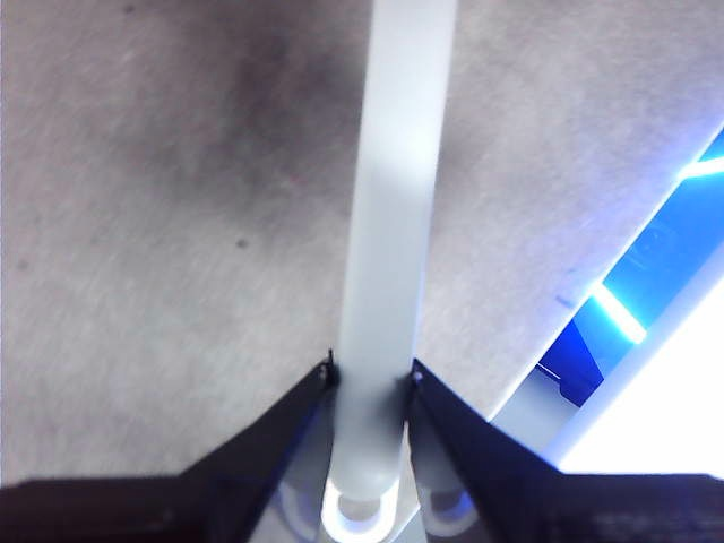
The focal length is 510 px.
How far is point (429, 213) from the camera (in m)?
0.111
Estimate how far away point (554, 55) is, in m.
0.218
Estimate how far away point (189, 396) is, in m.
0.276
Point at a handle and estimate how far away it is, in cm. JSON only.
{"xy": [390, 226], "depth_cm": 11.1}
